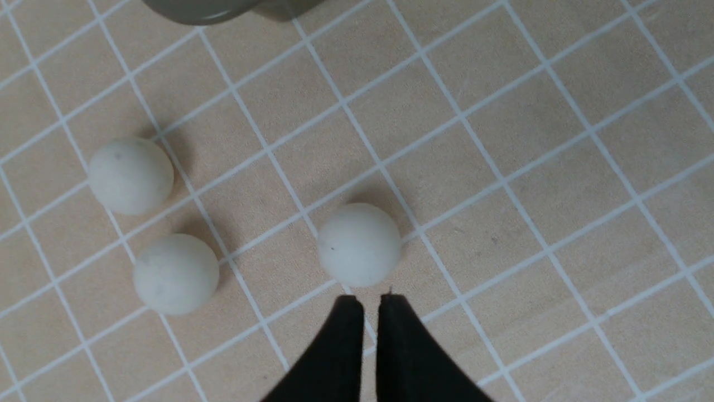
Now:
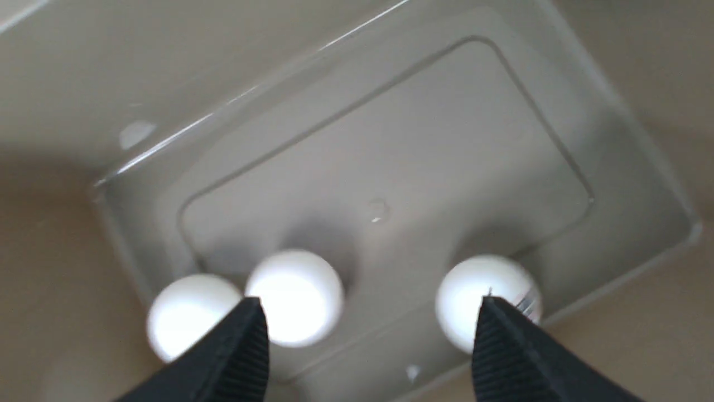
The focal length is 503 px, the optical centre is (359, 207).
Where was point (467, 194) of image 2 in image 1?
out of view
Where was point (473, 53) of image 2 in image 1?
out of view
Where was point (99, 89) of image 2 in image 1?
out of view
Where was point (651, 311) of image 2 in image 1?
out of view
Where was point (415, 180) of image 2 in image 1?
out of view
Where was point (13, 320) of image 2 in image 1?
out of view
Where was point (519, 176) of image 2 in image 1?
out of view
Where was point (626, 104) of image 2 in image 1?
out of view
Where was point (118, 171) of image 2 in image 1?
out of view
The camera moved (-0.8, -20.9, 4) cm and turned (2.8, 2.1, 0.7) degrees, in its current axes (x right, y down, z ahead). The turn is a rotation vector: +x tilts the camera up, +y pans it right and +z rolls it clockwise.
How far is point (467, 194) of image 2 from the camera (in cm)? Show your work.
Match in image 1: out of view, so can't triangulate
Depth by eye ~ 23.3 cm
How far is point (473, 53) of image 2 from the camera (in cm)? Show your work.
Match in image 1: out of view, so can't triangulate
Depth by eye ~ 23.9 cm
